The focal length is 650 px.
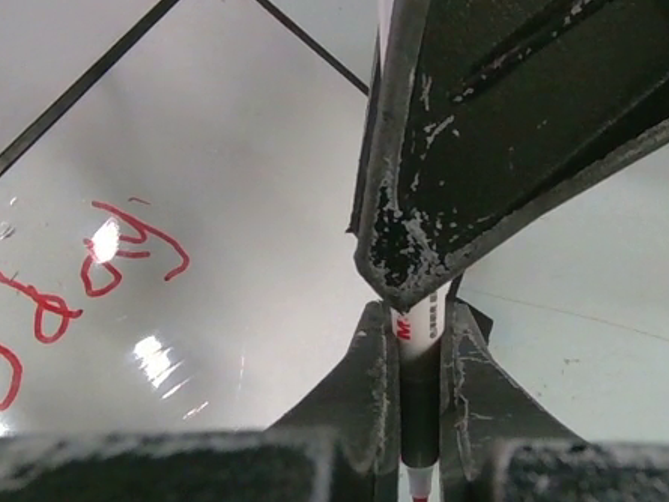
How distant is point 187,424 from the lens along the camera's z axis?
0.877 ft

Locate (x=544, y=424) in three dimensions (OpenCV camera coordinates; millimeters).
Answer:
(26, 22, 77)

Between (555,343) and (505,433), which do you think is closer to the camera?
(505,433)

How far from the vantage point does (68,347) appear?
0.840 ft

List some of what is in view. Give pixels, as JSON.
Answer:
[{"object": "red marker", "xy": [418, 433]}]

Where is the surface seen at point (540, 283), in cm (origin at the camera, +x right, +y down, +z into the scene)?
(12.3, 1.9, 37.3)

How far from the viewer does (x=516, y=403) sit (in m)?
0.09

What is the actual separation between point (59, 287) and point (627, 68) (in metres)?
0.23

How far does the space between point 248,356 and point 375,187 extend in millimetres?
200

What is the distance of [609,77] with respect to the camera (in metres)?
0.09

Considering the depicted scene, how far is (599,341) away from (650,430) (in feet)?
0.18

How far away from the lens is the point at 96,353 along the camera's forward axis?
10.23 inches

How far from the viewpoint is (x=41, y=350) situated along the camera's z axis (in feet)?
0.82

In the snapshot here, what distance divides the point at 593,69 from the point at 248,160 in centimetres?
24.3

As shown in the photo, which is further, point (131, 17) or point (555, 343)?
point (131, 17)

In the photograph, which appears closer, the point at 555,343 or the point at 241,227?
the point at 241,227

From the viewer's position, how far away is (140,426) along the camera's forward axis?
25.8 centimetres

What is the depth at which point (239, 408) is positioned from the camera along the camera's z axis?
0.28m
